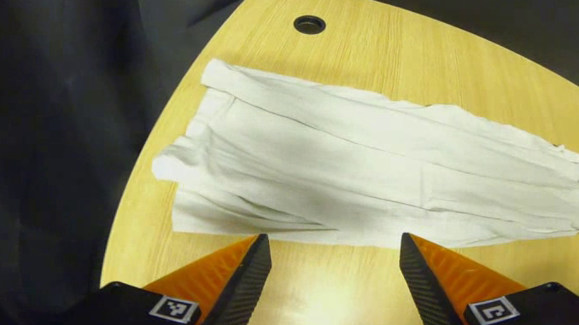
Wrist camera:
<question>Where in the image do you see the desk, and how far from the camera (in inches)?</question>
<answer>(x=319, y=320), 10 in</answer>
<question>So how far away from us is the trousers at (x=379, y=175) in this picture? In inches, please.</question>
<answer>Roughly 13 in from the viewpoint.</answer>
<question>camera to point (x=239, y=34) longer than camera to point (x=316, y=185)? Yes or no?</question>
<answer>Yes.</answer>
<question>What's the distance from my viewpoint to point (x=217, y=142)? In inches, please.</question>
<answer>About 13 in.</answer>
